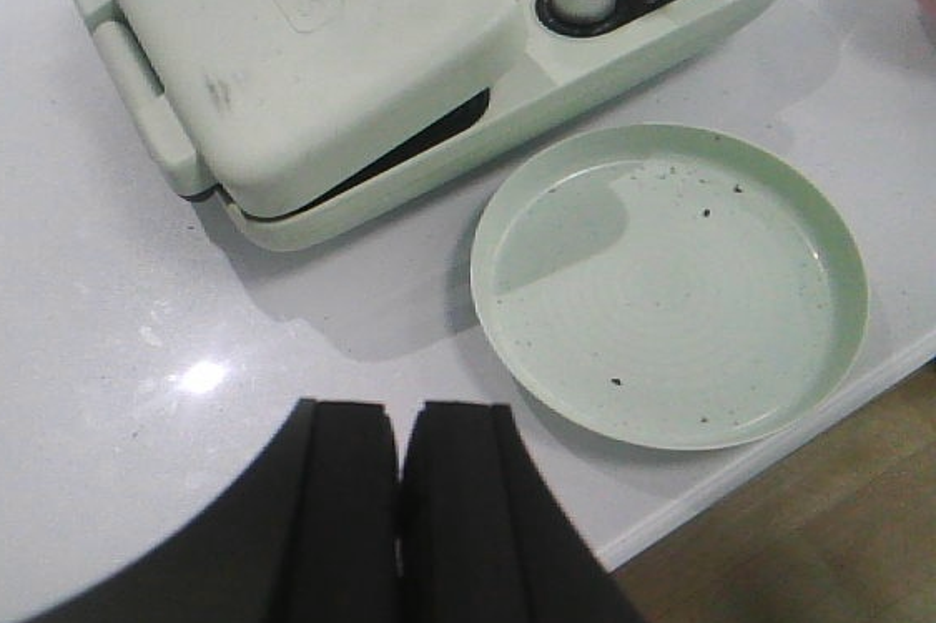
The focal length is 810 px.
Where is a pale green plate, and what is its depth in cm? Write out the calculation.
Location: (667, 283)
Opposite edges: (472, 287), (867, 287)
Size in pixels = 867 − 472 = 395 px
Actual size ≈ 18.1 cm
Depth = focal length × actual size ÷ size in pixels = 810 × 18.1 ÷ 395 = 37.1 cm
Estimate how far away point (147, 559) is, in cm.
7.6
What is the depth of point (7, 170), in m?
0.504
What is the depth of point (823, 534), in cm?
103.8
